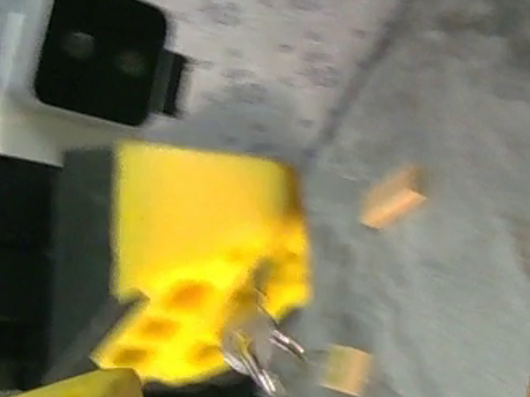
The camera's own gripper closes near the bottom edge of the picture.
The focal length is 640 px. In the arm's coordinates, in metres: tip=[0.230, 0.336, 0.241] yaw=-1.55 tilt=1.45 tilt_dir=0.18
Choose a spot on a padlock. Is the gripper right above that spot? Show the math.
Padlock: at (344, 370)
Going straight down, the gripper lands: below the image
Offset right in the image: about -0.238 m
Offset up in the image: about 0.215 m
Image right, in the arm's axes = (cos(yaw), sin(yaw)) = (cos(-1.55), sin(-1.55)) = (0.021, -1.000)
Image up, in the arm's axes = (-sin(yaw), cos(yaw)) = (1.000, 0.021)
Move = offset right * image right + offset up * image up = -0.238 * (0.021, -1.000) + 0.215 * (1.000, 0.021) = (0.210, 0.243) m
Goal = tip + move = (0.230, 0.336) + (0.210, 0.243) = (0.440, 0.579) m
Distance to move = sqrt(0.210^2 + 0.243^2) = 0.321 m
Lined up (within 0.02 m)? 0.321 >= 0.02, so no
